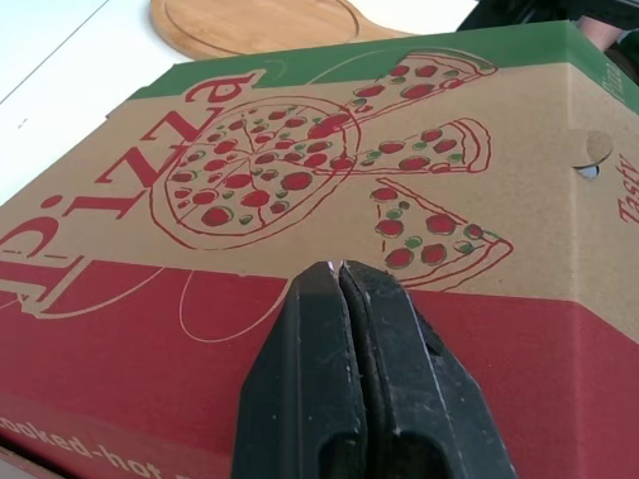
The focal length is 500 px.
(1) whether point 589,138 is farther from the viewer than point 494,100
(Y/N)
Solution: N
(2) Distance from point 438,148 to point 496,178?
Solution: 2.5 centimeters
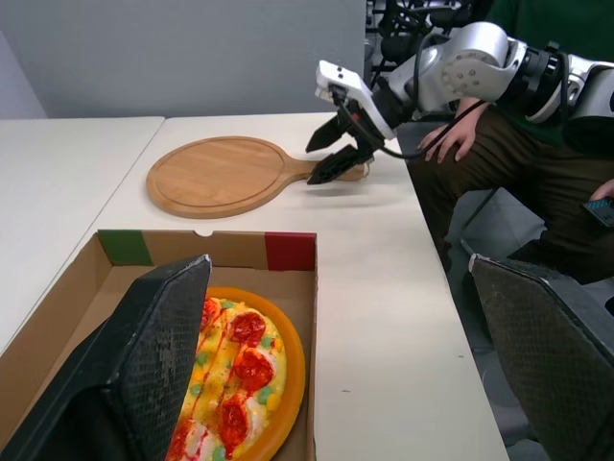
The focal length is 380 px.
(3) whether point 496,147 is farther from the viewer than point 27,277
(Y/N)
Solution: Y
(4) Distance from point 533,409 to point 482,164?
Solution: 95.0 centimeters
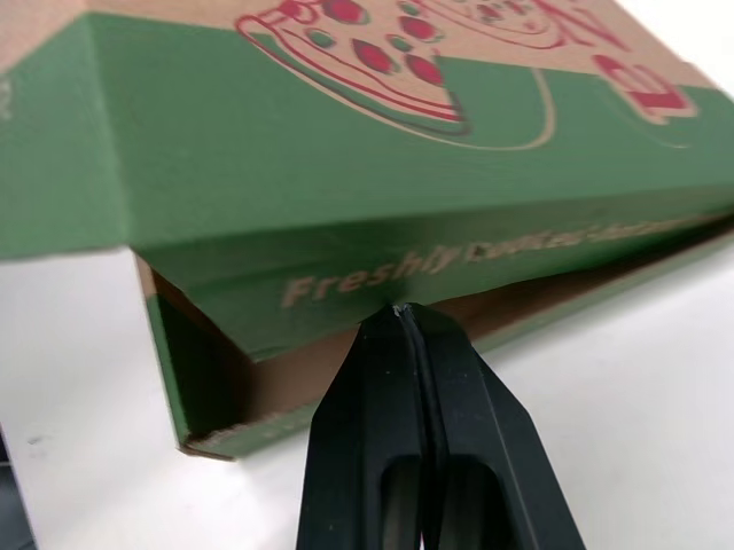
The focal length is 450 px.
(5) whether point 568,301 is farther from the viewer than point 412,275
(Y/N)
Solution: Y
(6) Distance from point 568,301 to point 343,75?
Solution: 11.5 centimeters
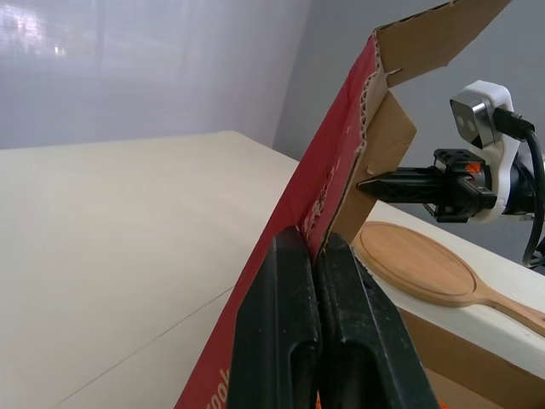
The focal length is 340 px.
(7) whether point 414,260 is farther from the viewer than point 282,36
(Y/N)
Solution: N
(8) Distance from point 519,333 to point 414,260?
Solution: 14.9 centimeters
